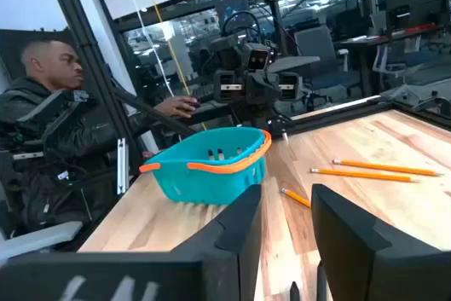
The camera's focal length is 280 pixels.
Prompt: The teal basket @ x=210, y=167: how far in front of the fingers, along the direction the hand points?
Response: 30.4 cm

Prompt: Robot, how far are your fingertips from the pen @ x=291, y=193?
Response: 37.8 cm

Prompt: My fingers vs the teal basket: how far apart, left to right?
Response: 9.3 cm to the left

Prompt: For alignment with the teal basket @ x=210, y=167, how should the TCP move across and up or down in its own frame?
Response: 9.3 cm to the left, then 12.7 cm down

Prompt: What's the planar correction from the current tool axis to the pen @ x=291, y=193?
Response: 3.9 cm to the right, then 18.7 cm down

